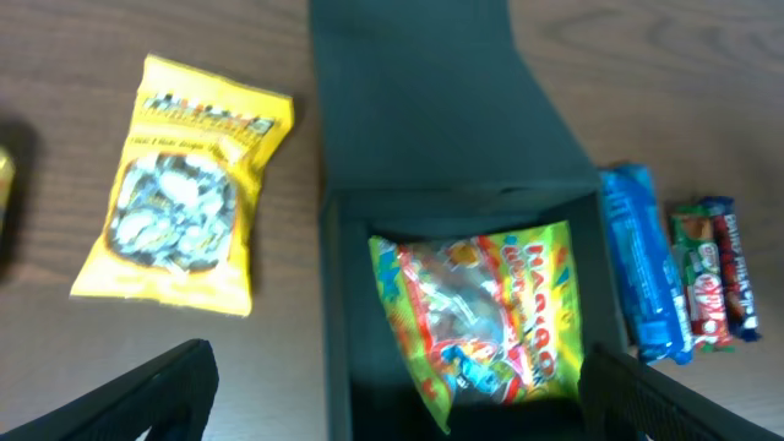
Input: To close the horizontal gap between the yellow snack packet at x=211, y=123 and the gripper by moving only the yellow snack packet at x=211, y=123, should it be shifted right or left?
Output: right
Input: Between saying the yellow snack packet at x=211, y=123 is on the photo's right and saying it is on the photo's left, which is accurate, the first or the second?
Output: the second
